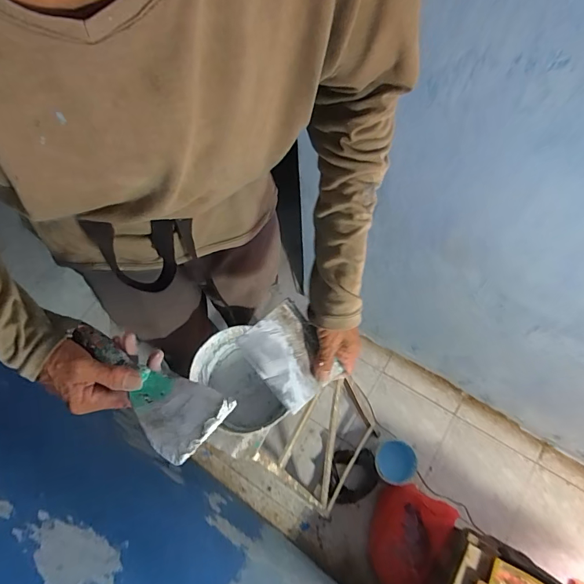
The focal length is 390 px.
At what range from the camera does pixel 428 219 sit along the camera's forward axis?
114.1 cm

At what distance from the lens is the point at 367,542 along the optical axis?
5.629 ft

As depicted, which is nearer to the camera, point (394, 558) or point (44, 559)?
point (44, 559)

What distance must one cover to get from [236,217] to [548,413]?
1.681 metres

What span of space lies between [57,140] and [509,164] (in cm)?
91.6

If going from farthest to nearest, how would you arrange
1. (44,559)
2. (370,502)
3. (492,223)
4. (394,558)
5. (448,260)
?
(370,502) → (394,558) → (448,260) → (492,223) → (44,559)

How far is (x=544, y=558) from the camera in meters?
1.669

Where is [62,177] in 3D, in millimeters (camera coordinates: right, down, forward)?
(-171, -85, 292)

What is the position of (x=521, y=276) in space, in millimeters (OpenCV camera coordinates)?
(643, -45, 1099)

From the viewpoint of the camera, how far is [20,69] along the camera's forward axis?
208 millimetres

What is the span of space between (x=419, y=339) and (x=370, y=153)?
158.8 centimetres

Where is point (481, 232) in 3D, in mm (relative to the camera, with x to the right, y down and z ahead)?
(517, -162, 1071)

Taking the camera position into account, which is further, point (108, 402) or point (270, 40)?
point (108, 402)

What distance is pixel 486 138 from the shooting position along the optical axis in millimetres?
859

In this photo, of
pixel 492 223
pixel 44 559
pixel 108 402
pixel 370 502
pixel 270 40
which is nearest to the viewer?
pixel 270 40

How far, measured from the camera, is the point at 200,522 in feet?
3.809

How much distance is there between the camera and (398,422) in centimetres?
195.5

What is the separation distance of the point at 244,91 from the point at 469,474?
2.068m

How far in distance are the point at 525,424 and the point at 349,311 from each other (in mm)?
1916

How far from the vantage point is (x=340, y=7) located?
26.5cm

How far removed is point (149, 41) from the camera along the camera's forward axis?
219 mm

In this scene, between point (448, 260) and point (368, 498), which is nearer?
point (448, 260)

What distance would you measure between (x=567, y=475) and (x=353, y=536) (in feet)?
3.432
